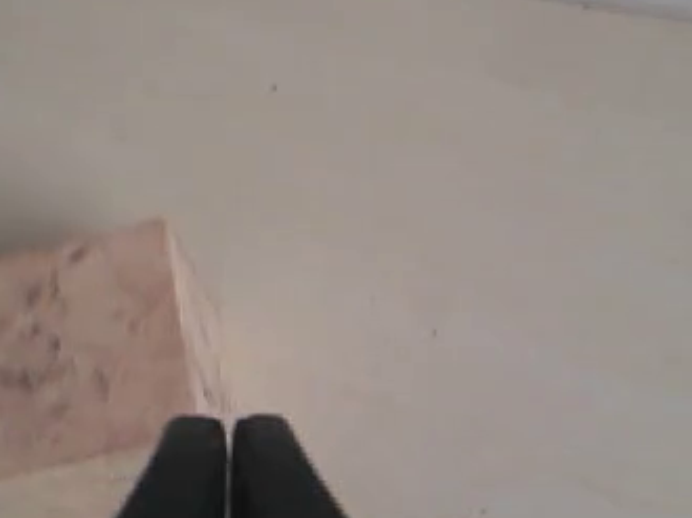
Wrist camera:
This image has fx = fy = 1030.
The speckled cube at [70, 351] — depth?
Around 30.5cm.
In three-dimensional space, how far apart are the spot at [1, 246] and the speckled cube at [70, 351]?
approx 13.8cm
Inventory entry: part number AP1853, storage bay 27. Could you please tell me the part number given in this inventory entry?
Part number AP1853
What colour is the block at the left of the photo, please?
The block is a pinkish colour with darker speckles.
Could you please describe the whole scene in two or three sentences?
A pinkish block with darker speckles sits at the left on a pale, mostly bare surface, partly cut off by the edge of the photo. Two dark gripper fingers reach in from the bottom. The surface has a few tiny dark specks, and the image is somewhat blurry.
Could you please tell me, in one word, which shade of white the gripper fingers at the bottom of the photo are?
Black
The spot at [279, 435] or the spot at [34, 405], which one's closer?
Going with the spot at [279, 435].
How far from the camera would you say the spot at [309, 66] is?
Looks like 45.1cm.
